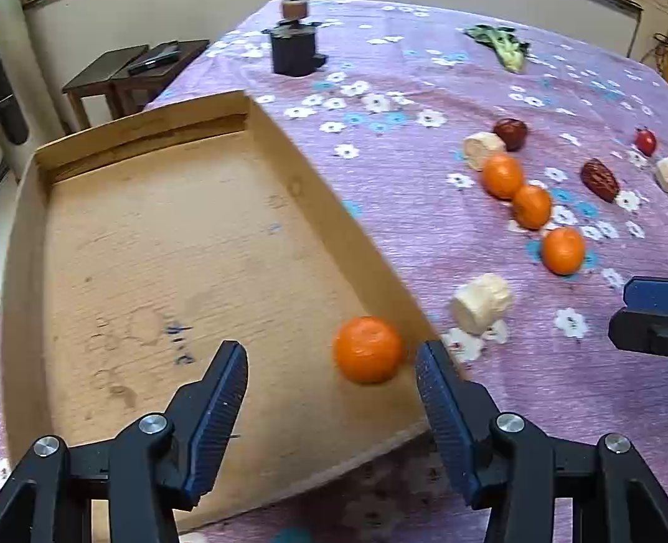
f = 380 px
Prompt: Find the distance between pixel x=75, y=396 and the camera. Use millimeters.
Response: 166 millimeters

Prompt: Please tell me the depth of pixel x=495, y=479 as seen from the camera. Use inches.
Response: 2.6 inches

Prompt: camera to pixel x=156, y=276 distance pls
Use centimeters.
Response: 22.0 centimeters

